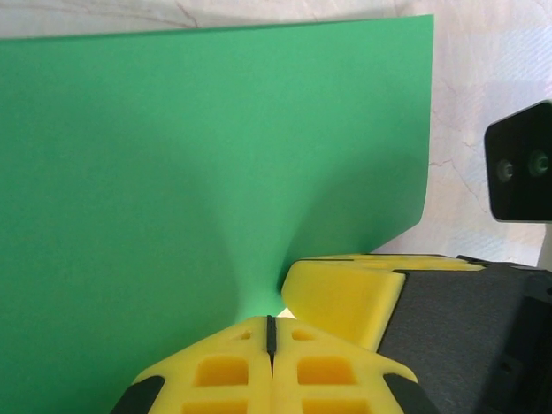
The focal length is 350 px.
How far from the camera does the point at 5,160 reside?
6.5cm

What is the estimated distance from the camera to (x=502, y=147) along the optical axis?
0.459 ft

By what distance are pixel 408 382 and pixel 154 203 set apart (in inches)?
2.64

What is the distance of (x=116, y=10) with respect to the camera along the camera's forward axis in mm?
74

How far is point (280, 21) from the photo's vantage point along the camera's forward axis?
10.4cm

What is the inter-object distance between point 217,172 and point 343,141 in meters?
0.055

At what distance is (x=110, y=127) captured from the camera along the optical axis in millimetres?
75

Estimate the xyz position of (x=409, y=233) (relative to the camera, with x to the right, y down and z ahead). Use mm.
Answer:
(71, 14, 187)

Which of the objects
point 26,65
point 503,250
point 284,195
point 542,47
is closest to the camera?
point 26,65

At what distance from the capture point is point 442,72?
0.175 m

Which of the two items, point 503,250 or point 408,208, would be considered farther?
point 503,250

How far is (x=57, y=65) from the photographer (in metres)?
0.067

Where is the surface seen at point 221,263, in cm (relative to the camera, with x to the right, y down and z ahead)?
(-1.6, 1.7, 10.3)

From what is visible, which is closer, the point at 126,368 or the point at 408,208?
the point at 126,368

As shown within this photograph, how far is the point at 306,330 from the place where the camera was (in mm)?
81

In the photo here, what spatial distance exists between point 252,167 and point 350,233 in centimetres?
6.0

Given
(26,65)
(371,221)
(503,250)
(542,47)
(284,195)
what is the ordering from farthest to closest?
(503,250) → (542,47) → (371,221) → (284,195) → (26,65)

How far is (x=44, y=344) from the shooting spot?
76 millimetres

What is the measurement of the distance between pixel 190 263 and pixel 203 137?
0.035 m

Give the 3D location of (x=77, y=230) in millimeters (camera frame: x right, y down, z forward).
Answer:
(-44, 5, 76)

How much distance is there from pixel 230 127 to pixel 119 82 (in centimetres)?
3.0

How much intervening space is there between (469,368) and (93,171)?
4.27 inches

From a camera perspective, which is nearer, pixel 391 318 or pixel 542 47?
pixel 391 318
